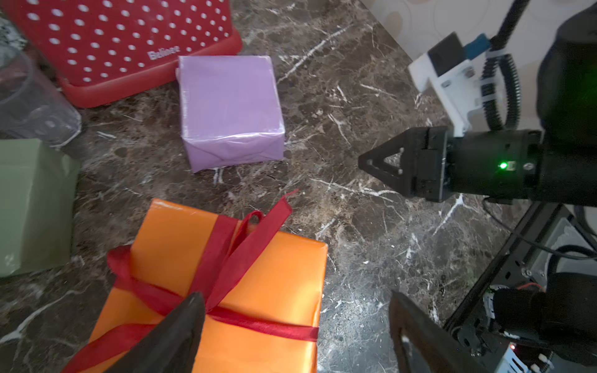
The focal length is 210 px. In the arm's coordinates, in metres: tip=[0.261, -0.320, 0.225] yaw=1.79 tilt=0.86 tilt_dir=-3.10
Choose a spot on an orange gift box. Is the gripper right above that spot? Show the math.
Orange gift box: pixel (264, 274)
Where the gripper would land: (272, 289)
Gap right in the image ~ -0.009 m
Gap up in the image ~ 0.012 m
Image right, in the arm's axes = (cos(yaw), sin(yaw)) = (cos(1.79), sin(1.79)) = (-0.217, 0.976)
Image up, in the arm's axes = (-sin(yaw), cos(yaw)) = (-0.976, -0.217)
Move = gap right * image right + gap up * image up = -0.009 * (-0.217, 0.976) + 0.012 * (-0.976, -0.217) = (-0.010, -0.011) m
New position = tip + move = (0.261, -0.320) + (-0.010, -0.011) = (0.251, -0.331) m
Length of the move = sqrt((-0.010)**2 + (-0.011)**2) = 0.015 m
Lined up (within 0.02 m)? 0.015 < 0.02, so yes
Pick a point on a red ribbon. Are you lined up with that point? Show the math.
Red ribbon: pixel (245, 245)
Where the gripper would land: (272, 289)
Gap right in the image ~ -0.027 m
Gap up in the image ~ 0.035 m
Image right, in the arm's axes = (cos(yaw), sin(yaw)) = (cos(1.79), sin(1.79)) = (-0.217, 0.976)
Image up, in the arm's axes = (-sin(yaw), cos(yaw)) = (-0.976, -0.217)
Move = gap right * image right + gap up * image up = -0.027 * (-0.217, 0.976) + 0.035 * (-0.976, -0.217) = (-0.028, -0.034) m
New position = tip + move = (0.261, -0.320) + (-0.028, -0.034) = (0.233, -0.354) m
Length of the move = sqrt((-0.028)**2 + (-0.034)**2) = 0.044 m
Lined up (within 0.02 m)? 0.044 >= 0.02, so no
